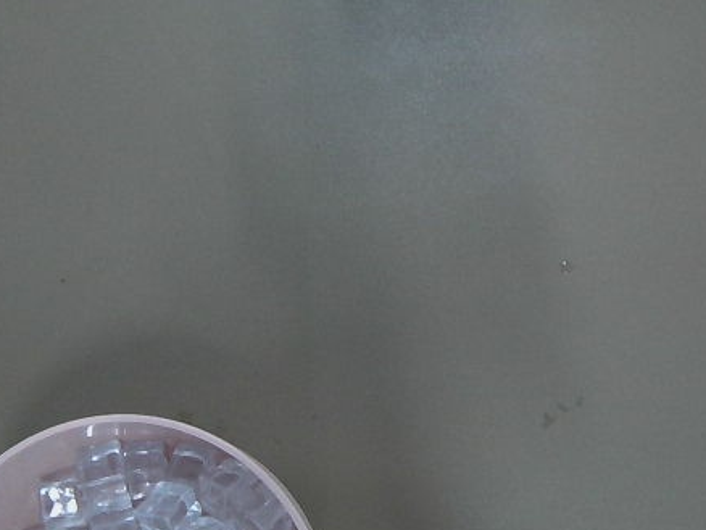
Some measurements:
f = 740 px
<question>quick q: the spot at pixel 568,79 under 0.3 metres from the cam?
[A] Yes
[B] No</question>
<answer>[B] No</answer>
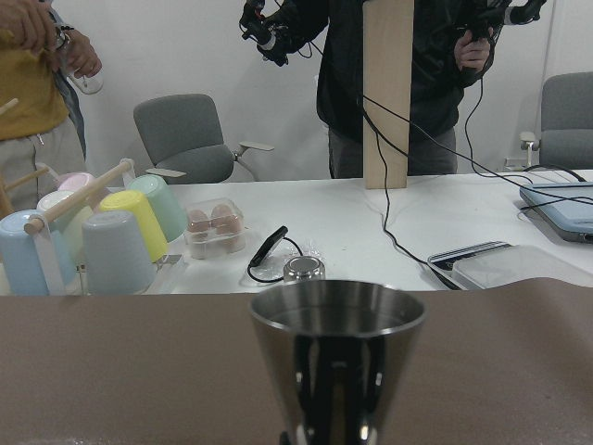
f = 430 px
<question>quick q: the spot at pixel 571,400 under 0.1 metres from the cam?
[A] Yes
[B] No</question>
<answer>[B] No</answer>
